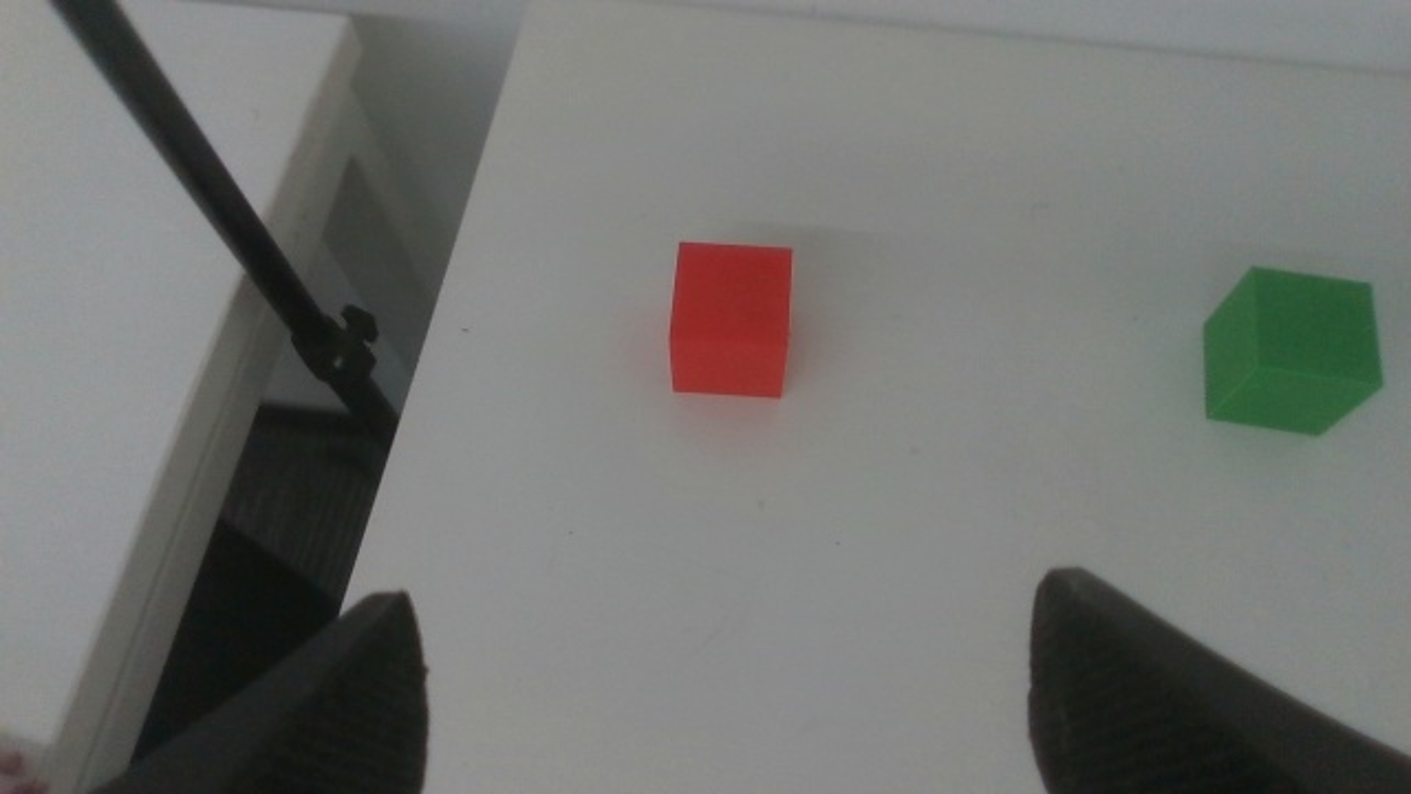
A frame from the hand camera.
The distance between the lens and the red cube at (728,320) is 0.414 meters.
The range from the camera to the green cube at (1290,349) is 0.410 meters.
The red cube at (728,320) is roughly 0.050 meters across.
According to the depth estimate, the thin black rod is 0.408 meters from the camera.
